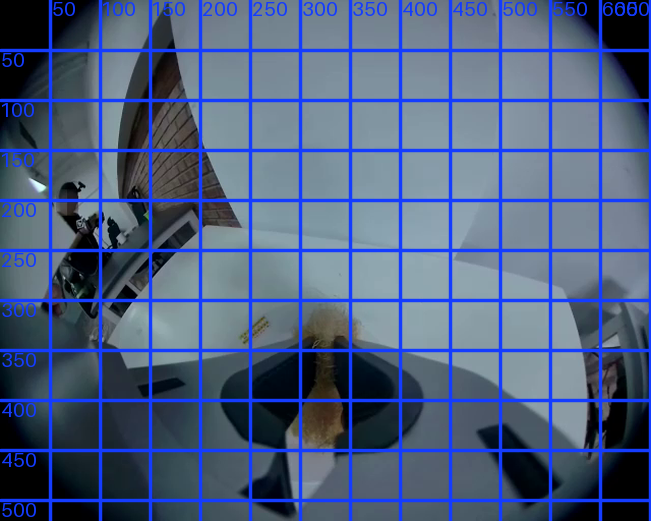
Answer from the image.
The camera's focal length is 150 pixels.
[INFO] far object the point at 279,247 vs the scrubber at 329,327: the point at 279,247
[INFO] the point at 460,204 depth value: 12 centimetres
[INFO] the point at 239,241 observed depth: 28 centimetres
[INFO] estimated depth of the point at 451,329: 12 centimetres
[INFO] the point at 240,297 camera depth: 19 centimetres
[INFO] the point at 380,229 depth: 19 centimetres
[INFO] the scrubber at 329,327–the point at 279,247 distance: 17 centimetres
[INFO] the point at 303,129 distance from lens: 14 centimetres
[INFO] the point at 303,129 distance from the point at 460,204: 18 centimetres
